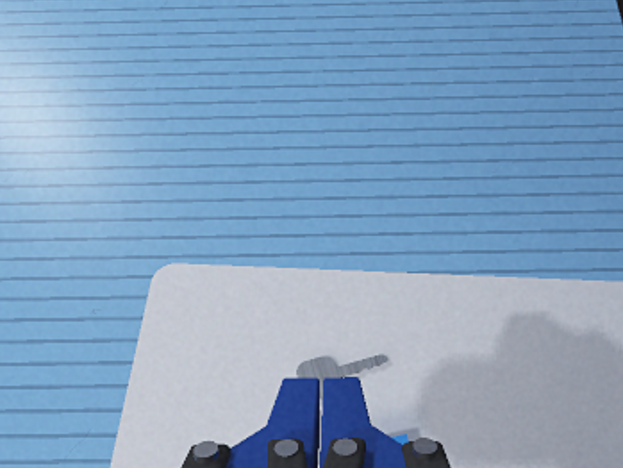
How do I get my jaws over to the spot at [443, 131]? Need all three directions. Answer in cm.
7.6 centimeters right / 0.5 centimeters up / 30.2 centimeters forward.
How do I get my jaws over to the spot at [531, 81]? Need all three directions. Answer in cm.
14.5 centimeters right / 3.6 centimeters up / 33.2 centimeters forward.
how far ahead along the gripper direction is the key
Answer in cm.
17.5 centimeters.
